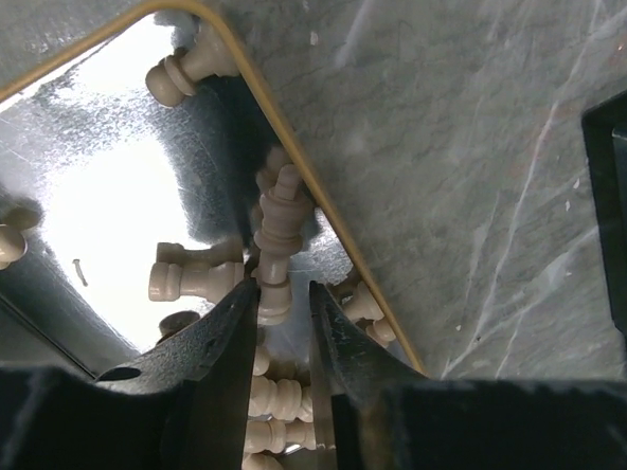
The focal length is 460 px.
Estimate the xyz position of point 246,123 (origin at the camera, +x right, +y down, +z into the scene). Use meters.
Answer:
(-0.021, -0.034, 0.140)

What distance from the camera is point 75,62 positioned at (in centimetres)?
12.2

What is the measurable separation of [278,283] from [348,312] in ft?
0.10

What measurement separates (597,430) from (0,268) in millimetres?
152

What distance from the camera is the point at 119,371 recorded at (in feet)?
0.25

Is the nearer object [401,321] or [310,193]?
[310,193]

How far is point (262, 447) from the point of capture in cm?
18.6

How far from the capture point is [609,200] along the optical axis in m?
0.17

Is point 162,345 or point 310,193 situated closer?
point 162,345

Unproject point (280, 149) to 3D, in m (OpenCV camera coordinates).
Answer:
(-0.011, -0.027, 0.146)

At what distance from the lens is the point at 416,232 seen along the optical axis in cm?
17.4

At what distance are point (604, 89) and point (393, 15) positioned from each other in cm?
8.1

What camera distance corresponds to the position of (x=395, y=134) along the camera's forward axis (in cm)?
15.3

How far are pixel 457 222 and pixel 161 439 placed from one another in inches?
5.69

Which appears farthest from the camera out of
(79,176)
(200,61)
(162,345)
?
(79,176)

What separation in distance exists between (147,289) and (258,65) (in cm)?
8.1

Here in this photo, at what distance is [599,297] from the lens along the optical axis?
0.21m

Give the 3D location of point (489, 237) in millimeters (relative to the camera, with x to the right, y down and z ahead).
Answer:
(69, 1, 181)

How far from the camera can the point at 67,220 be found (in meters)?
0.14

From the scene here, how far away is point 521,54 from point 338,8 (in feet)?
0.20

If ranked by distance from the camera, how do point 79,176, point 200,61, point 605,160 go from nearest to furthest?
point 200,61, point 79,176, point 605,160

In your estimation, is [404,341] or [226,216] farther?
[404,341]

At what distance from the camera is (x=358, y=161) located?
0.15m
